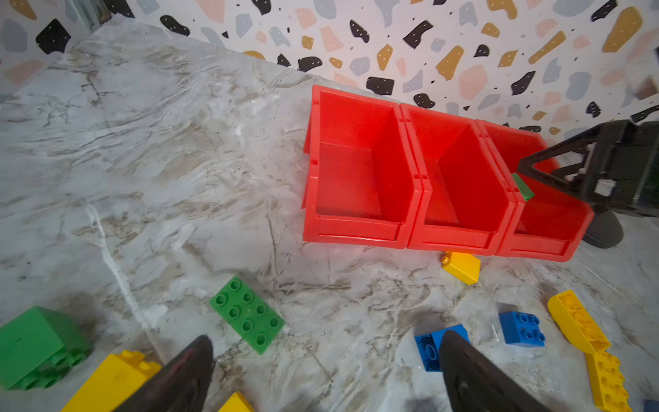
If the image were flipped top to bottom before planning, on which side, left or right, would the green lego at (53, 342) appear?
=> left
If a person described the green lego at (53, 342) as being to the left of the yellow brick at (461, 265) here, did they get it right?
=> yes
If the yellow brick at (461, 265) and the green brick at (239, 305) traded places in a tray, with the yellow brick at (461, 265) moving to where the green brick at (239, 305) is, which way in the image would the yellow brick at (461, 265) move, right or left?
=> left
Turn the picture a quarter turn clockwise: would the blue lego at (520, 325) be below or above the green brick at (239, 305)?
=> below
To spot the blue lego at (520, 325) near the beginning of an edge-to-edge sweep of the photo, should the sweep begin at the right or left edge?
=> right
